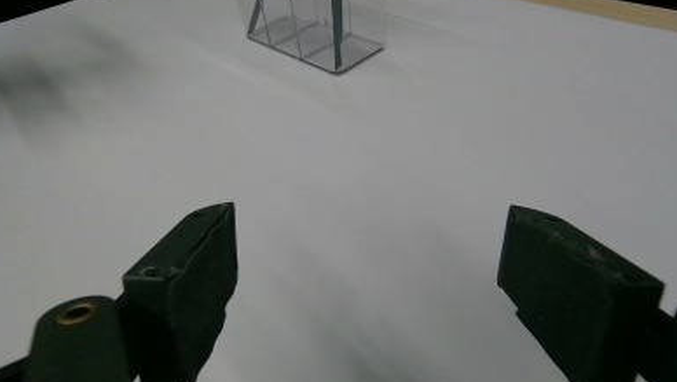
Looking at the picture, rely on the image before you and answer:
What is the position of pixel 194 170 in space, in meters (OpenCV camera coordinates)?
(-0.089, -0.013, 0.234)

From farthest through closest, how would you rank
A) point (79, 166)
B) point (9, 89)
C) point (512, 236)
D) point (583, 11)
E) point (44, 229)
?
point (583, 11), point (9, 89), point (79, 166), point (44, 229), point (512, 236)

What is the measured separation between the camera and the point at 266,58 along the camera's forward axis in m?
0.325

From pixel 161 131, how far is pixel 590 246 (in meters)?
0.265

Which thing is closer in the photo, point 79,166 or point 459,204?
point 459,204

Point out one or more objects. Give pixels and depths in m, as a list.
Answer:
- holder (320, 28): 0.274 m

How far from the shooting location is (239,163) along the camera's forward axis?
0.768 ft

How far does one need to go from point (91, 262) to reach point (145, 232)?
29 millimetres

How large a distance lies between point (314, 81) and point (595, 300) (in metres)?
0.255

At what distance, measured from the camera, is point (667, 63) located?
0.866 ft

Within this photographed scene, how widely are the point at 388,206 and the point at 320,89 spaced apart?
12.5 centimetres

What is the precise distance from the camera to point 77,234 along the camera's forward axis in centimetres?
20.6

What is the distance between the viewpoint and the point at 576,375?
7.2cm

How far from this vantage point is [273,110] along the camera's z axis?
269mm

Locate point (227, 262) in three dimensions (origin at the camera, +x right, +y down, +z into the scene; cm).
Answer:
(-2.6, 1.7, 8.8)

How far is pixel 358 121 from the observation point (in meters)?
0.251

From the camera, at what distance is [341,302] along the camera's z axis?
163mm

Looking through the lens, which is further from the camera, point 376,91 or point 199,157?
point 376,91
